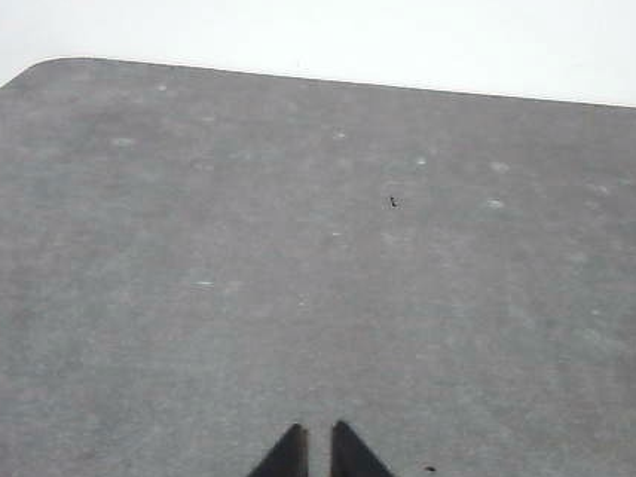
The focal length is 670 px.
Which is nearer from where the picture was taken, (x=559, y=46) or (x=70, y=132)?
(x=70, y=132)

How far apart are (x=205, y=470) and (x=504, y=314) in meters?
0.19

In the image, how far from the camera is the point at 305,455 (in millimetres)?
115

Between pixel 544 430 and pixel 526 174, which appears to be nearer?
pixel 544 430

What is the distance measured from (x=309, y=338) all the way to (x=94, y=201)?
195 millimetres

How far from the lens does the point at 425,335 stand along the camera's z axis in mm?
352

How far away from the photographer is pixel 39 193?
1.484 ft

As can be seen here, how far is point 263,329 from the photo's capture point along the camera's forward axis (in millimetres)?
345

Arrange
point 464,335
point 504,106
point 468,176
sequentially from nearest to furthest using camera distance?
point 464,335 → point 468,176 → point 504,106

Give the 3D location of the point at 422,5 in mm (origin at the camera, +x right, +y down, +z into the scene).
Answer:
(103, -230, 685)

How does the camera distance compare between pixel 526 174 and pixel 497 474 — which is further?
pixel 526 174

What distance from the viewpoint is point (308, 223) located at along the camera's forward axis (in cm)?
44.7

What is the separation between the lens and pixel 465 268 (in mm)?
413

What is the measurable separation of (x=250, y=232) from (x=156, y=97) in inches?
10.39

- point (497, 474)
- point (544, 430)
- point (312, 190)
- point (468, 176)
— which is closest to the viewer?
point (497, 474)

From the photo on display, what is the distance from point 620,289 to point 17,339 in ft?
1.11

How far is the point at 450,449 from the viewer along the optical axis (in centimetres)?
28.1

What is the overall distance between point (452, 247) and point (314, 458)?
203 mm

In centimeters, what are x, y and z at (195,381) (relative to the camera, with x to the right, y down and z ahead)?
(-5.6, 6.6, 30.7)

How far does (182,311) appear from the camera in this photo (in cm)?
35.2

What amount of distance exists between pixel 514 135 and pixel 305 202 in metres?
0.25

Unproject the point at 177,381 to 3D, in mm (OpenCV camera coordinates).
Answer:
(-64, 66, 306)

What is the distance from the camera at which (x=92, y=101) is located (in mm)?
612
